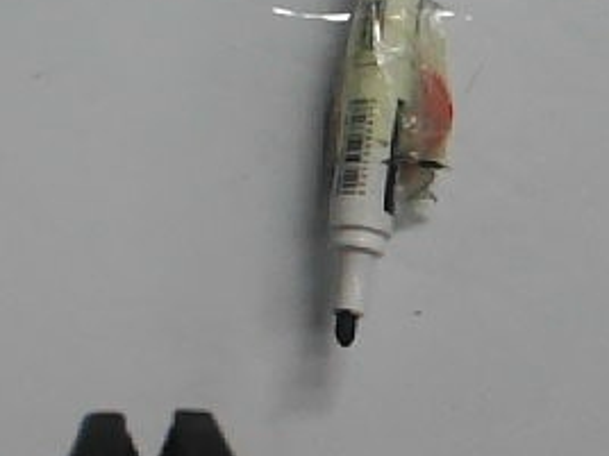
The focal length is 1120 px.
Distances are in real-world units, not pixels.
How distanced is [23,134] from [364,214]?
0.090 m

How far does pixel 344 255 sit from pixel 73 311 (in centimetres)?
6.7

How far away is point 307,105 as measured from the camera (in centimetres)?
28.8

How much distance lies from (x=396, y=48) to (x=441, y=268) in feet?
0.180

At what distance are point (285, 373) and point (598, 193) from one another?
0.292ft

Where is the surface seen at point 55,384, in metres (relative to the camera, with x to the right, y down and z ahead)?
(-0.059, 0.038, 0.263)

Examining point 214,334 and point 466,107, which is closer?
point 214,334

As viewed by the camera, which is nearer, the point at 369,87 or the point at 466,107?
the point at 369,87

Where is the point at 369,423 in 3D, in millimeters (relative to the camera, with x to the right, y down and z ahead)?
(15, 45, 269)

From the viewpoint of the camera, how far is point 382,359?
0.273 m

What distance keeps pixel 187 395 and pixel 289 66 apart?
0.291ft

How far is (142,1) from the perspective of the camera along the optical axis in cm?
29.2

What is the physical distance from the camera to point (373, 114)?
0.861 ft

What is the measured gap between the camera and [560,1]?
0.301 meters

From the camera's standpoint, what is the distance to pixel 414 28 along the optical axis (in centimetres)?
27.3

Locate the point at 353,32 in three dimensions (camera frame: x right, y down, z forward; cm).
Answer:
(1.2, -4.7, 27.3)

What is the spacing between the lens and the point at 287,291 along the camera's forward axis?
27.5 centimetres

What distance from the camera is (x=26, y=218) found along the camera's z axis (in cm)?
27.3

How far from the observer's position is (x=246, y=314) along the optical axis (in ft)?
0.894
